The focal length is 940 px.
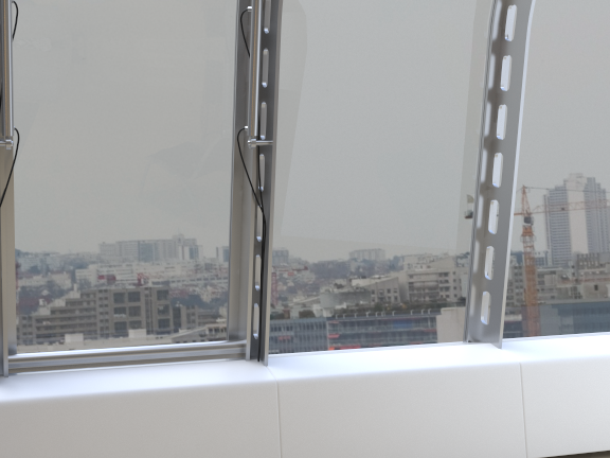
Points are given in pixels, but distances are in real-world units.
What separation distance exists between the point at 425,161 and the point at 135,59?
191cm

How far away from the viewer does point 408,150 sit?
5.82 meters

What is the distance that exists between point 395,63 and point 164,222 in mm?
1675

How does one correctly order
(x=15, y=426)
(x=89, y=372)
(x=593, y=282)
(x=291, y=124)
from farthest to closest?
(x=593, y=282) → (x=291, y=124) → (x=89, y=372) → (x=15, y=426)

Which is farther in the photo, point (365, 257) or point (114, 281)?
point (365, 257)

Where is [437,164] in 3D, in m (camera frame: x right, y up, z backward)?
(0.82, 0.40, -5.91)

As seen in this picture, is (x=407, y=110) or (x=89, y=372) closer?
(x=89, y=372)

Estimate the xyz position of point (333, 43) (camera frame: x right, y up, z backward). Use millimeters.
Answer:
(162, 1081, -5510)

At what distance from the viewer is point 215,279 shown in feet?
18.3

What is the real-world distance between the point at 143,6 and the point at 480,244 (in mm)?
2596

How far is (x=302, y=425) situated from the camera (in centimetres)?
528

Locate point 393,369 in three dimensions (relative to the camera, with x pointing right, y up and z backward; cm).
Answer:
(51, -82, -552)

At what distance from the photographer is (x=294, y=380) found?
529cm

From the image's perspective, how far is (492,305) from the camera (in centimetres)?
601

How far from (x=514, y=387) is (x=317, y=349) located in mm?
1200

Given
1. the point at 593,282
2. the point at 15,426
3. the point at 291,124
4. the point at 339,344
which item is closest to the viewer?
the point at 15,426

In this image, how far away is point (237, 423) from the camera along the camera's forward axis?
16.9ft

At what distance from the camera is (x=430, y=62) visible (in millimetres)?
5742

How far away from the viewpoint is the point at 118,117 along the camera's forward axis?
5169mm

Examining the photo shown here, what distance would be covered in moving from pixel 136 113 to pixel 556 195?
2.81 meters

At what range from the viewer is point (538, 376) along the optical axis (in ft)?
19.0

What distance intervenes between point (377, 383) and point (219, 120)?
1.76 m

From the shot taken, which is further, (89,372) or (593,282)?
(593,282)
